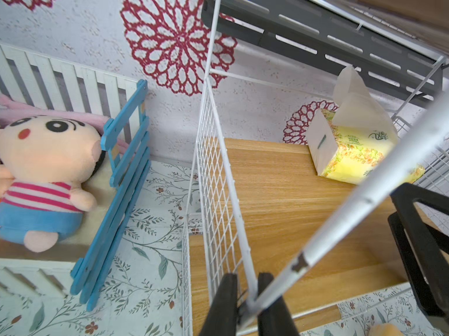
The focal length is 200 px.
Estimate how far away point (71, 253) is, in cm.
27.7
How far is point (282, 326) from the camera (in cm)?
6.0
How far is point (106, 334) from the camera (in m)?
0.278
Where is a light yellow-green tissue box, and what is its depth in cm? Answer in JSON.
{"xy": [348, 150], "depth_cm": 22.0}
